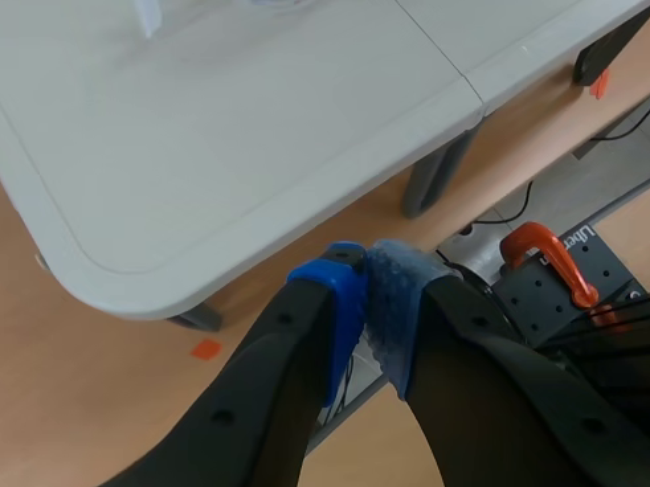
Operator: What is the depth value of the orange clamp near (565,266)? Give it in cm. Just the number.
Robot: 48.6
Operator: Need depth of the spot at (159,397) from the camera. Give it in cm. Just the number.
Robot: 48.7
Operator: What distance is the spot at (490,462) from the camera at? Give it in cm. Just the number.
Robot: 8.1
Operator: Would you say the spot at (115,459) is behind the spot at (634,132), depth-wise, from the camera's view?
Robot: no
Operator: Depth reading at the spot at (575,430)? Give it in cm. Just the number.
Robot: 6.5
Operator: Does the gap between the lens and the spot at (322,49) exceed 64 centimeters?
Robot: no
